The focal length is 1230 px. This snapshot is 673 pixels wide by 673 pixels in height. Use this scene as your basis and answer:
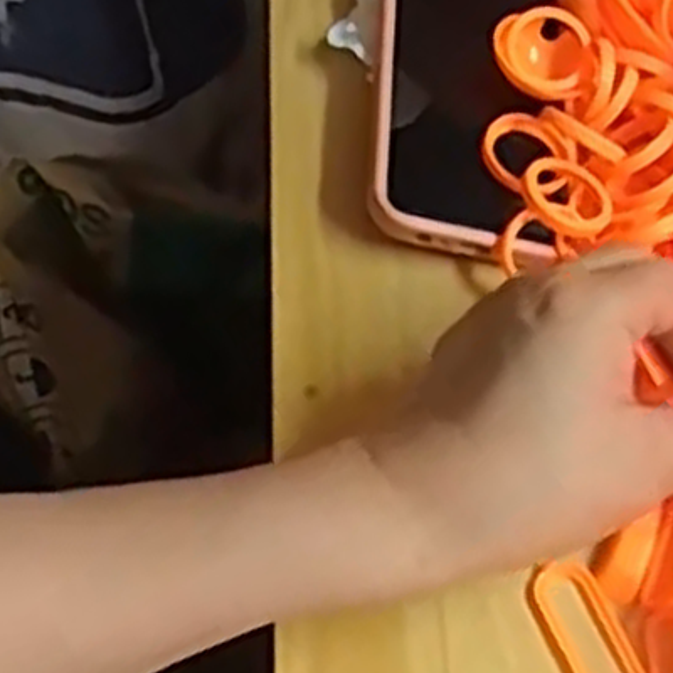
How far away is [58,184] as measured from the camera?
857 mm

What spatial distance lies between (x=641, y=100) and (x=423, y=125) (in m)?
0.35

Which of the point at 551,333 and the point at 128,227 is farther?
the point at 128,227

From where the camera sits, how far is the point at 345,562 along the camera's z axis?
0.33 m

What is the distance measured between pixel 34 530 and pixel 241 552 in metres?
0.06

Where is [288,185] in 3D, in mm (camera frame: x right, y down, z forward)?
(-18, -58, 471)

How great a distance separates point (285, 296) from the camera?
0.45m

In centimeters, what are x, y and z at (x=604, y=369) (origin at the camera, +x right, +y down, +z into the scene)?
(7.4, 0.9, 33.9)

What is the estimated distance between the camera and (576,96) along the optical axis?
473 millimetres

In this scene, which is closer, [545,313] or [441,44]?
[545,313]

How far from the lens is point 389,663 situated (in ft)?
1.26

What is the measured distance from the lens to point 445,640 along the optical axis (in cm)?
39.0

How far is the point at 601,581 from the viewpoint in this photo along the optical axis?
0.40 m

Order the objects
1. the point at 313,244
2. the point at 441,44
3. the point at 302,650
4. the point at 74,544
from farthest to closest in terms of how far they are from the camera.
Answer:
the point at 441,44
the point at 313,244
the point at 302,650
the point at 74,544

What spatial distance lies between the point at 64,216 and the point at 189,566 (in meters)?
0.55

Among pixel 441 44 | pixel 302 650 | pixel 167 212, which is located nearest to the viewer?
pixel 302 650

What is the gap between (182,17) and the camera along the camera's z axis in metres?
0.96

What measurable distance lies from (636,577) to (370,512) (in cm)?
10.8

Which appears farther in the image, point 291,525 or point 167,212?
point 167,212

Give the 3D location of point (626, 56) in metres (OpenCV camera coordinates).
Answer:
(0.112, -0.108, 0.470)

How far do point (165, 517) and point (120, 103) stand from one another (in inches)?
27.05

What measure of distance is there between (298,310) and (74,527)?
14.3 cm

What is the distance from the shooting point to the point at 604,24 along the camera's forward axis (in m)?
0.47
